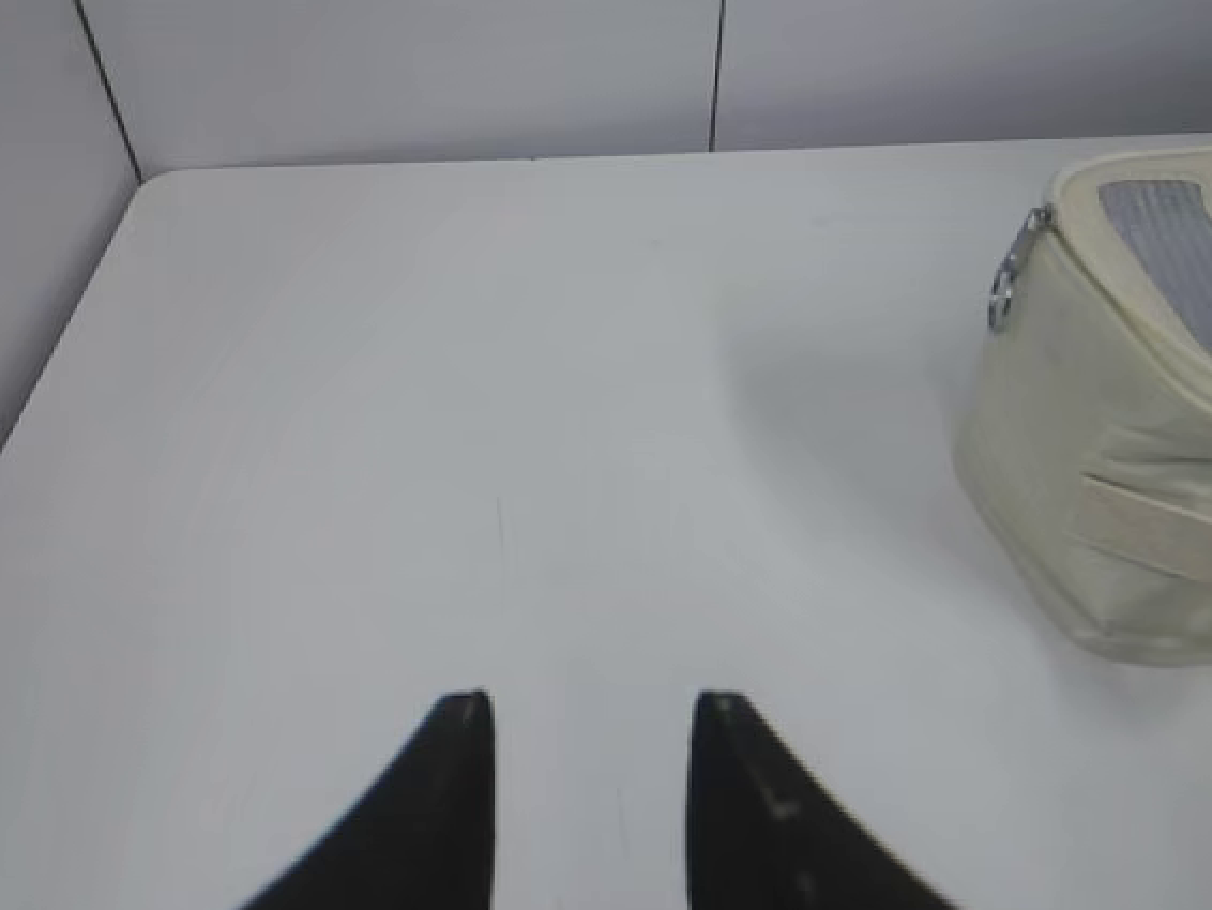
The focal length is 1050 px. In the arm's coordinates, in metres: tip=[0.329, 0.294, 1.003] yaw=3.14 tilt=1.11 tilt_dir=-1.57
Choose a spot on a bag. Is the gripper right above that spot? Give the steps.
Bag: at (1123, 429)
Spot straight below the gripper: below the image
Gap right in the image: about 0.179 m
Gap up in the image: about 0.193 m
Image right, in the arm's axes = (cos(yaw), sin(yaw)) = (cos(3.14), sin(3.14)) = (-1.000, 0.002)
Image up, in the arm's axes = (-sin(yaw), cos(yaw)) = (-0.002, -1.000)
Move = gap right * image right + gap up * image up = 0.179 * (-1.000, 0.002) + 0.193 * (-0.002, -1.000) = (-0.179, -0.193) m
Goal = tip + move = (0.329, 0.294) + (-0.179, -0.193) = (0.150, 0.101) m
Distance to move = sqrt((-0.179)^2 + (-0.193)^2) = 0.263 m
Lined up (within 0.02 m)? 0.263 >= 0.02, so no
